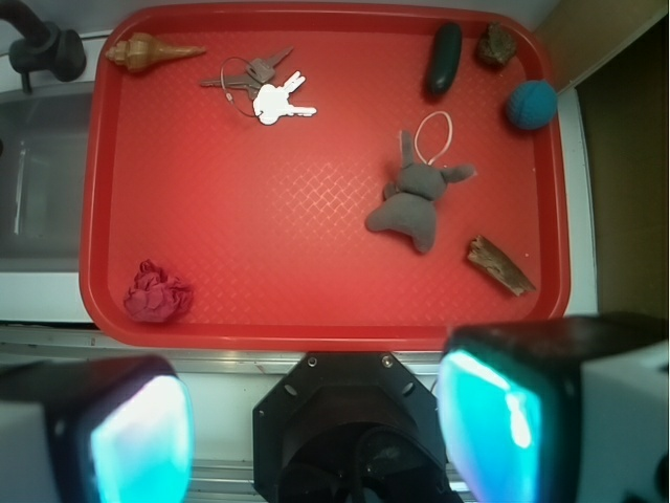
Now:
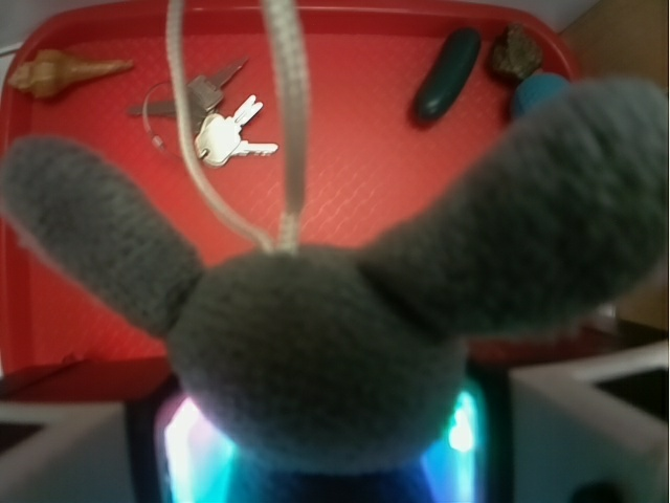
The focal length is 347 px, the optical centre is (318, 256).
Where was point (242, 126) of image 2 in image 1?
[289, 93]
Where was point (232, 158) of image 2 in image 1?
[281, 118]
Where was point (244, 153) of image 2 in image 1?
[291, 114]
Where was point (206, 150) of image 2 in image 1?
[261, 111]
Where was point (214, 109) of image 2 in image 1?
[267, 82]
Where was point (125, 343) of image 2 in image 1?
[186, 260]
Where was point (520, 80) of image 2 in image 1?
[502, 64]
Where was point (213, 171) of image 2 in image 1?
[266, 127]
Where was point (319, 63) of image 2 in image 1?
[347, 52]
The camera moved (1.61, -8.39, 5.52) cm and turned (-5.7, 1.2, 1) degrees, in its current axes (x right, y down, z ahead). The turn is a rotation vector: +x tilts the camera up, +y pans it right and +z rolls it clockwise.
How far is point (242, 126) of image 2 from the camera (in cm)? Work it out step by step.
In image 1: (289, 93)
Lens distortion: small
Corrected for the turn = (289, 93) rotated by (5.7, -1.2, -1) degrees = (277, 49)
Disparity in y = 49 − 126 = -77 px
Pixels from centre = 49 − 256 = -207 px
Depth = (focal length × move down − pixels from centre × move ahead) / disparity = (347 × (-8.39) − (-207) × 5.52) / (-77) = (-2911.33 − (-1142.64)) / (-77) = -1768.69 / (-77) = 23.0 cm
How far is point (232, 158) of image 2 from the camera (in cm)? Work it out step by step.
In image 1: (281, 118)
Lens distortion: small
Corrected for the turn = (281, 118) rotated by (5.7, -1.2, -1) degrees = (269, 77)
Disparity in y = 77 − 158 = -81 px
Pixels from centre = 77 − 256 = -179 px
Depth = (focal length × move down − pixels from centre × move ahead) / disparity = (347 × (-8.39) − (-179) × 5.52) / (-81) = (-2911.33 − (-988.08)) / (-81) = -1923.25 / (-81) = 23.7 cm
